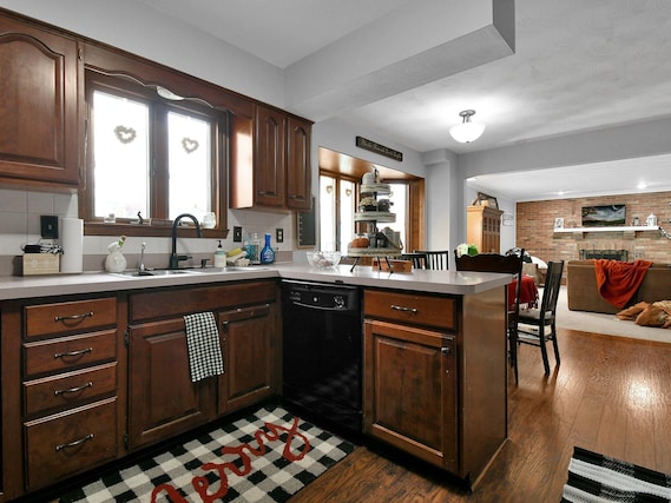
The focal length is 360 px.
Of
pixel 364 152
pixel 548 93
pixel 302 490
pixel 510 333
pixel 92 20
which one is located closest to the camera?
pixel 302 490

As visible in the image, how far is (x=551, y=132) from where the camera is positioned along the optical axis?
4661 mm

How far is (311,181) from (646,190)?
10287mm

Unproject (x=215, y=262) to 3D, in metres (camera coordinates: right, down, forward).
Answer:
(-0.92, 0.08, 2.73)

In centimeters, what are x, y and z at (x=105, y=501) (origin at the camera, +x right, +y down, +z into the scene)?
(-97, 105, 150)

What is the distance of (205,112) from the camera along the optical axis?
283 centimetres

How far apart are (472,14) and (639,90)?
2604 millimetres

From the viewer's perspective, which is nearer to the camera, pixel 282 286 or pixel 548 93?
pixel 282 286

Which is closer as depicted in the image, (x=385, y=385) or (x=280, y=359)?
(x=385, y=385)

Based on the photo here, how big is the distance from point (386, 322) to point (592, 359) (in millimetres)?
2859

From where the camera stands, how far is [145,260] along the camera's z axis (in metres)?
2.40

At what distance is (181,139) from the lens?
2.71m

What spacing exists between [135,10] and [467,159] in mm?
4783

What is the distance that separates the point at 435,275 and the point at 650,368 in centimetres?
275

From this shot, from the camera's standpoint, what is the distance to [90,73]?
221cm

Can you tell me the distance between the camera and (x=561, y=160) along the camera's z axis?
15.8 feet

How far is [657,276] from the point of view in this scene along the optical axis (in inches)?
213

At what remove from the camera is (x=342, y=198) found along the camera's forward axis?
16.7 ft

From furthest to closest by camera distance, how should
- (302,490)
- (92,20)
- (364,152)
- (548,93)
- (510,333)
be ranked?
(364,152) → (548,93) → (510,333) → (92,20) → (302,490)

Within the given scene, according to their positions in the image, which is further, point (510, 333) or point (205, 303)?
point (510, 333)

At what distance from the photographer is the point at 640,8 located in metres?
2.29

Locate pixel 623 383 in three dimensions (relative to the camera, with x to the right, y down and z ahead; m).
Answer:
(2.28, 1.05, 2.87)

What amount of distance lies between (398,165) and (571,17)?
2.77 m
